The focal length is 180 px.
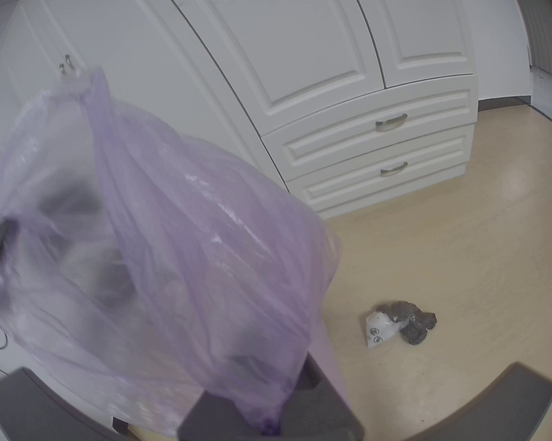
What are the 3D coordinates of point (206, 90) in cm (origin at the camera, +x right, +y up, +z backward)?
(-18.6, 36.0, -41.1)

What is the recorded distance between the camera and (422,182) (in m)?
0.63

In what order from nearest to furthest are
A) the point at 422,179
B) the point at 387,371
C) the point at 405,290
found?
the point at 387,371
the point at 405,290
the point at 422,179

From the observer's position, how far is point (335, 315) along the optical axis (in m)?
0.51

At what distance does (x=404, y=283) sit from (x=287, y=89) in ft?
2.17

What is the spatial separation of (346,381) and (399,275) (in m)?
0.36

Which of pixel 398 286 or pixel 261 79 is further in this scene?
pixel 398 286

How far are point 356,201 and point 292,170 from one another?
31.1 centimetres

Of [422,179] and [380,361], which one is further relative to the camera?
[422,179]

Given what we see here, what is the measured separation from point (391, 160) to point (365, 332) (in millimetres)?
571

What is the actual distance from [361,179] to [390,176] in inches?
4.77

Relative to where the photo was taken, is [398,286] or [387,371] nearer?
[387,371]

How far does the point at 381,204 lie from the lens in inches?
27.83

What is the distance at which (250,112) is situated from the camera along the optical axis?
1.528 ft

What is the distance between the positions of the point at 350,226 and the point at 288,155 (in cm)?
38.3

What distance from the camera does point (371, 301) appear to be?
1.614 ft

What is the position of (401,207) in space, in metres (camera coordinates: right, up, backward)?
(0.514, 0.056, -0.654)

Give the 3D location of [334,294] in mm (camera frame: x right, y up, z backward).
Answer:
(199, -245, -561)

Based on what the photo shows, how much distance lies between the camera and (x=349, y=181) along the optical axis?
24.94 inches

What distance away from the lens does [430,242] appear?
1.673 ft

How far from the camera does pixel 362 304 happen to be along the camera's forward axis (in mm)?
498

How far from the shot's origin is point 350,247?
65.2cm

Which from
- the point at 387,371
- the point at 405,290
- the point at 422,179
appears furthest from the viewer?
the point at 422,179
